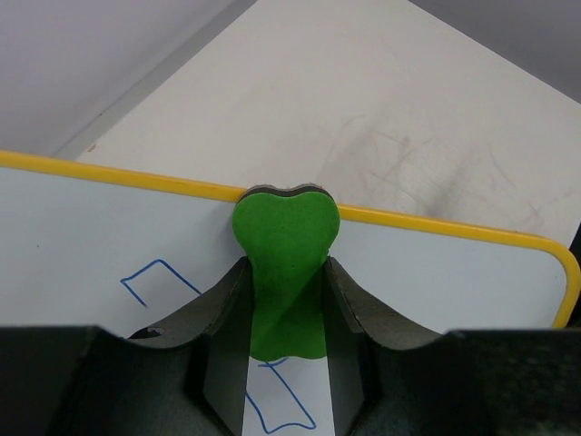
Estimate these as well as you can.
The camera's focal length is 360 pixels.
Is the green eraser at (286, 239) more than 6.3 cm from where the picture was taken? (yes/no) yes
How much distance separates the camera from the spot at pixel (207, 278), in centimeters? about 15.7 cm
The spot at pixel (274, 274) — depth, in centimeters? about 13.8 cm
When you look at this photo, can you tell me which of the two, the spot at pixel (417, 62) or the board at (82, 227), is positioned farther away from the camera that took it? the spot at pixel (417, 62)
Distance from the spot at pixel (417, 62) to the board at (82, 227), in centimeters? about 42.7 cm
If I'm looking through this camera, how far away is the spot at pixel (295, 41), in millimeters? about 433 mm
